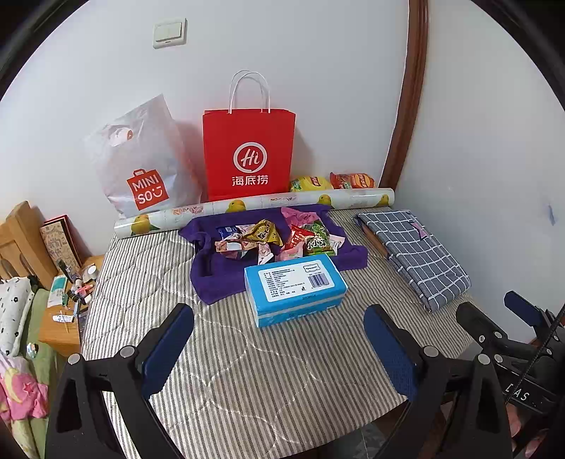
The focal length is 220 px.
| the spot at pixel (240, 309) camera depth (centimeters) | 36.4 |
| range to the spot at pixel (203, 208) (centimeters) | 50.2 |
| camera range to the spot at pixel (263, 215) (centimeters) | 54.8 |
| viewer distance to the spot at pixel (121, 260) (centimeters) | 41.7 |
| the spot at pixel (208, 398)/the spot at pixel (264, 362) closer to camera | spot at pixel (208, 398) |
